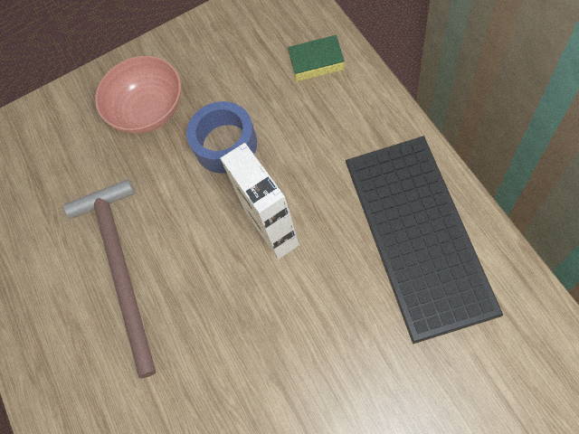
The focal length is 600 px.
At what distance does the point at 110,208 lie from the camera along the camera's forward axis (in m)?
0.964

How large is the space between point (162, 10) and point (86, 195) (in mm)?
1486

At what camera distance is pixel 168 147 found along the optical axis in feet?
3.305

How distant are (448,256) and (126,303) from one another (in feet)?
1.553

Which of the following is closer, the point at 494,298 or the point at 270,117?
the point at 494,298

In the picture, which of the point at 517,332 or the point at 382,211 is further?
the point at 382,211

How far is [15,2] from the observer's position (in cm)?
234.7

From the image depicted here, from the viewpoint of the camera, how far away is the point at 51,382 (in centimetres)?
87.5

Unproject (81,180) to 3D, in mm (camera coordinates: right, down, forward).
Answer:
(-347, -61, 1003)

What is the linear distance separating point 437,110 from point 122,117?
3.511 ft

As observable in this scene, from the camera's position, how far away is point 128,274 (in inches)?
35.93

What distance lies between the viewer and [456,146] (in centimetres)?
180.6

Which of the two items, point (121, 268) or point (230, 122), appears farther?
point (230, 122)

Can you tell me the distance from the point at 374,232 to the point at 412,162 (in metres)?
0.130

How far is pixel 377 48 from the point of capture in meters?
2.064

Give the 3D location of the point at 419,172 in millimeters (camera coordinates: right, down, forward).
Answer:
(198, -68, 918)

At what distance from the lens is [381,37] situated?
207.9 centimetres
